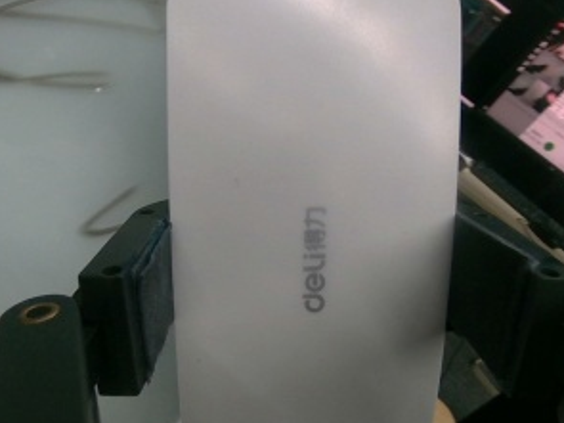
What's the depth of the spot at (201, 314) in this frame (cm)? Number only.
9.0

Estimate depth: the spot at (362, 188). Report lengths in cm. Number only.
8.9

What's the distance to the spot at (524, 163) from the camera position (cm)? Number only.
142.2

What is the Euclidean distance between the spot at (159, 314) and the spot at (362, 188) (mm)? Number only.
49

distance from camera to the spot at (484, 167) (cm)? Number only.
138.5

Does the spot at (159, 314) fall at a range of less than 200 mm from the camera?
Yes

